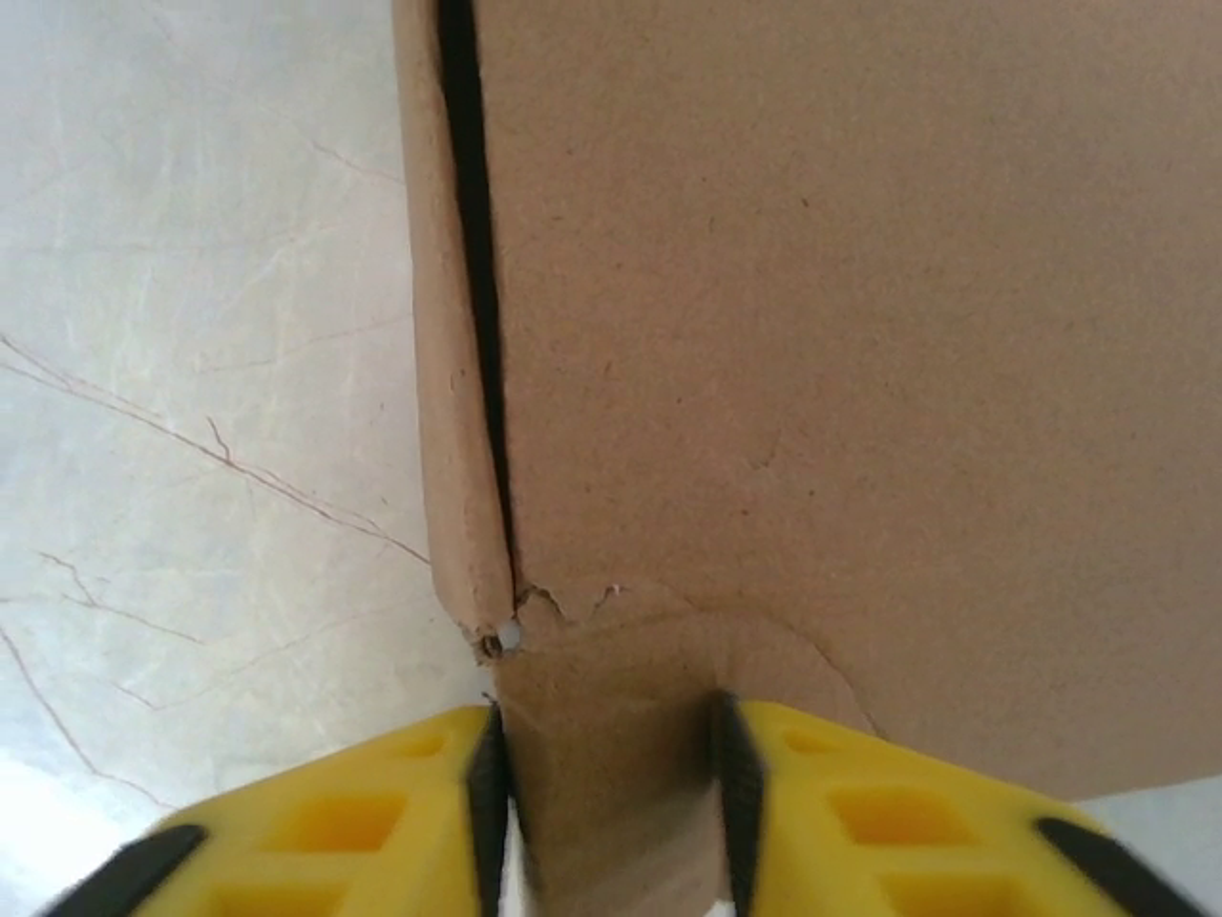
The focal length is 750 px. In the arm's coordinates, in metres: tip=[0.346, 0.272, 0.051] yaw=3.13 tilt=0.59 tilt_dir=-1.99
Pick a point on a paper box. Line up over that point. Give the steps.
Paper box: at (860, 344)
Going straight down, the gripper lands at: (612, 742)
Gap right in the image ≈ 0.038 m
Gap up in the image ≈ 0.052 m
Image right, in the arm's axes = (cos(yaw), sin(yaw)) = (cos(3.13), sin(3.13)) = (-1.000, 0.012)
Image up, in the arm's axes = (-sin(yaw), cos(yaw)) = (-0.012, -1.000)
Move = gap right × image right + gap up × image up = 0.038 × (-1.000, 0.012) + 0.052 × (-0.012, -1.000) = (-0.039, -0.052) m
Target = tip + move = (0.346, 0.272) + (-0.039, -0.052) = (0.307, 0.220) m
Distance to move = √((-0.039)² + (-0.052)²) = 0.065 m
Lined up to begin with (within 0.02 m)? 0.065 ≥ 0.02, so no
